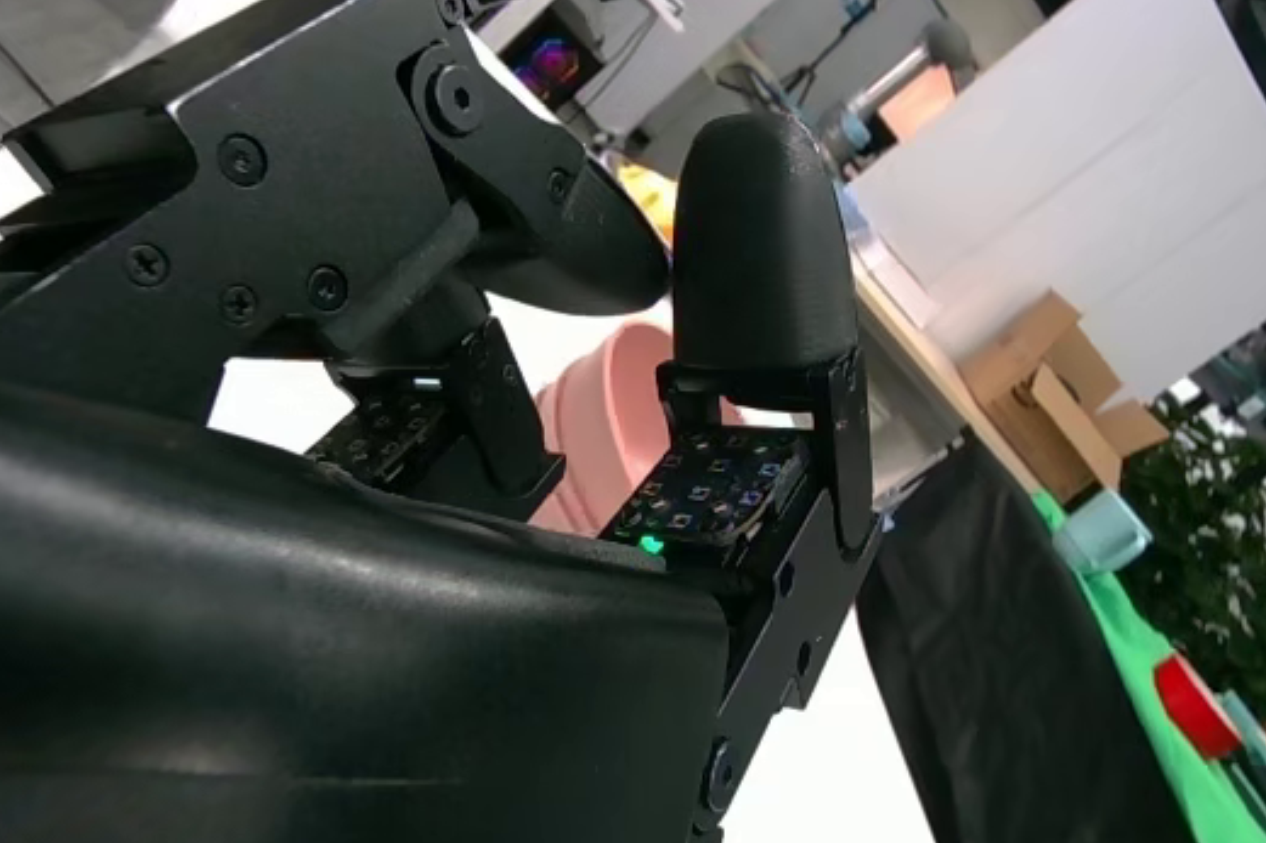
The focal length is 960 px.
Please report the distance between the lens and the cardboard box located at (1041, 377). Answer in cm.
The cardboard box located at (1041, 377) sits about 203.6 cm away.
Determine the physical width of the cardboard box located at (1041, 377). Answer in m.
I'd estimate 0.397 m.
